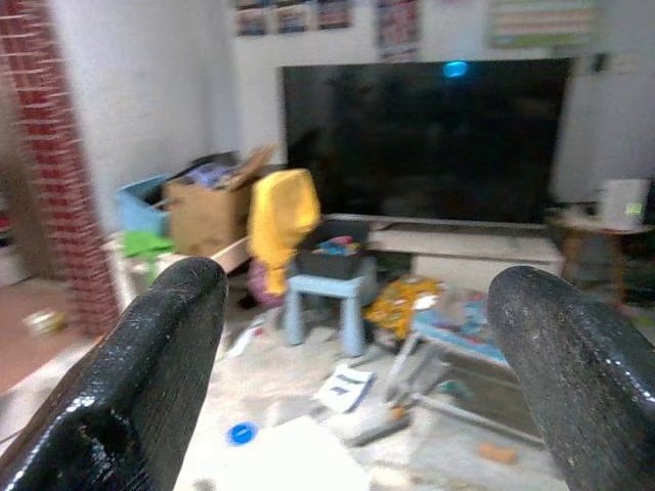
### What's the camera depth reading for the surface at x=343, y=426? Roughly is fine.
The camera is 120 centimeters from the surface at x=343, y=426.

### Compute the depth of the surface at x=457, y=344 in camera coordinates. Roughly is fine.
I'd estimate 99 centimeters.

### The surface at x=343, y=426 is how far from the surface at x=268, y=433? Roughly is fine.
I get 21 centimeters.

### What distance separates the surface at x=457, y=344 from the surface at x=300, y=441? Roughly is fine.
Roughly 52 centimeters.

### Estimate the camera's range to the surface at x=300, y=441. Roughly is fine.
About 116 centimeters from the camera.

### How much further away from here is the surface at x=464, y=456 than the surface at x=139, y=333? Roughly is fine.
Roughly 102 centimeters.

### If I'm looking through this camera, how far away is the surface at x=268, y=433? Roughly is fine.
I'd say 119 centimeters.

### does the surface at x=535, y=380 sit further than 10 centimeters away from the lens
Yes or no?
no

